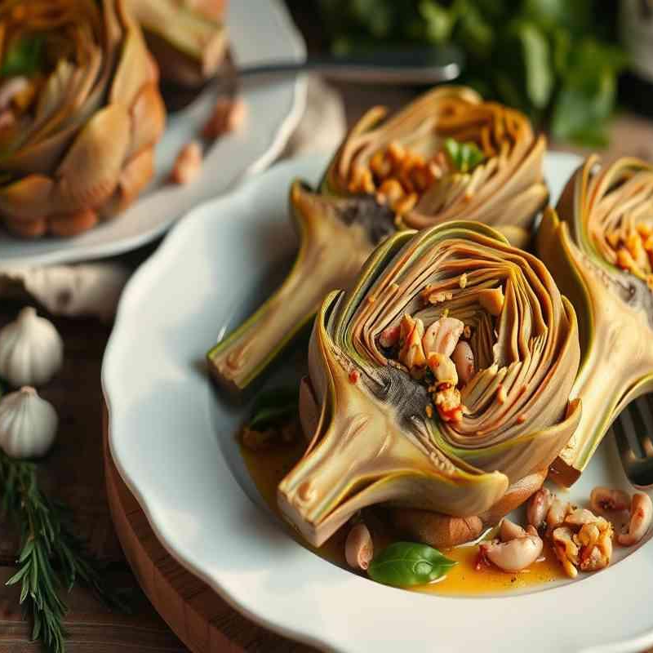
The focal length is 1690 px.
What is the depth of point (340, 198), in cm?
60.6
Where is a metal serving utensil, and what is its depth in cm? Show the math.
Location: (332, 70)
Edges: (162, 88), (462, 59)
Span in the image = √((462 - 162)² + (88 - 59)²) = 301 px
Physical span ≈ 13.1 cm
Depth = focal length · physical span / span in the image = 1690 · 13.1 / 301 = 73.6 cm
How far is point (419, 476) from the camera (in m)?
0.51
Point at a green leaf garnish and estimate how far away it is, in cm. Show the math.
Location: (409, 565)
Edges: (366, 569), (455, 562)
Span in the image = √((455 - 366)² + (569 - 562)²) = 89 px
Physical span ≈ 2.8 cm
Depth = focal length · physical span / span in the image = 1690 · 2.8 / 89 = 53.2 cm
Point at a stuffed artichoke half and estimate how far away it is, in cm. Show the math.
Location: (393, 197)
Edges: (208, 353), (517, 113)
Span in the image = √((517 - 208)² + (353 - 113)²) = 391 px
Physical span ≈ 13.9 cm
Depth = focal length · physical span / span in the image = 1690 · 13.9 / 391 = 60.1 cm
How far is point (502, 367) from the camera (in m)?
0.52
